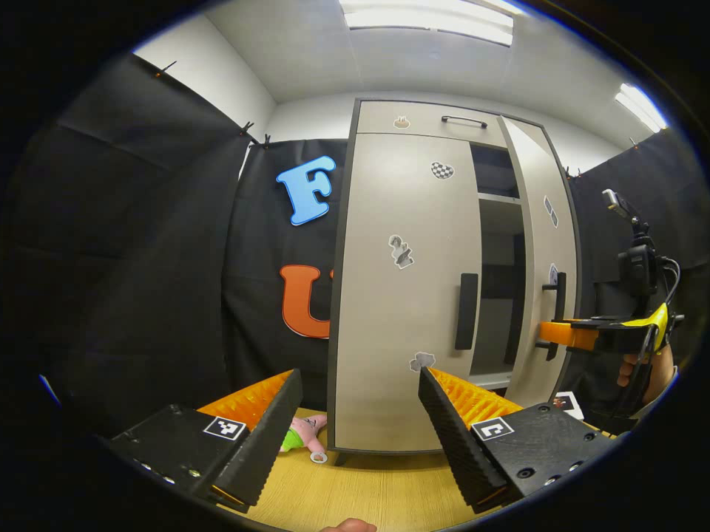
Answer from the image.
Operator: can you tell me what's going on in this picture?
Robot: a fisheye view shows a tall light-colored cabinet with one door partly open, gripper fingers at the bottom, another handheld gripper at the door on the right, and black cloth hung around the space.
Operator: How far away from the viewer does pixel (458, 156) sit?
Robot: It's roughly 40cm from the lens.
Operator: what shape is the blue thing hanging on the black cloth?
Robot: the letter f
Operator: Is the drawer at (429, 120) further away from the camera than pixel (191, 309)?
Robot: No.
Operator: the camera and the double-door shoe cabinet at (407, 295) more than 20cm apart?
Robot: Yes.
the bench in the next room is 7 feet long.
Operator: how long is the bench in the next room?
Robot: 7 feet
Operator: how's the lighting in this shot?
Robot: it's lit by bright ceiling lights that look blown out, while the black cloth areas stay quite dark.
